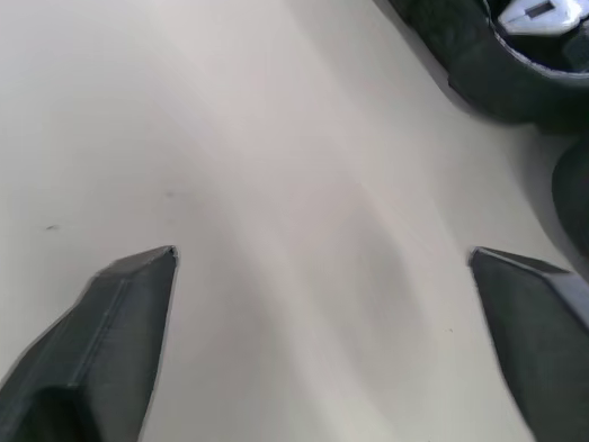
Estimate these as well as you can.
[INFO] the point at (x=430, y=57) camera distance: 17.0cm
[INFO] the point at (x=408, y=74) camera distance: 16.3cm
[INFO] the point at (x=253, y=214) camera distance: 12.8cm
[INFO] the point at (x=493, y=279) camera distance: 9.2cm
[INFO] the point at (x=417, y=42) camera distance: 17.1cm
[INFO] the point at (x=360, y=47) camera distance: 16.3cm
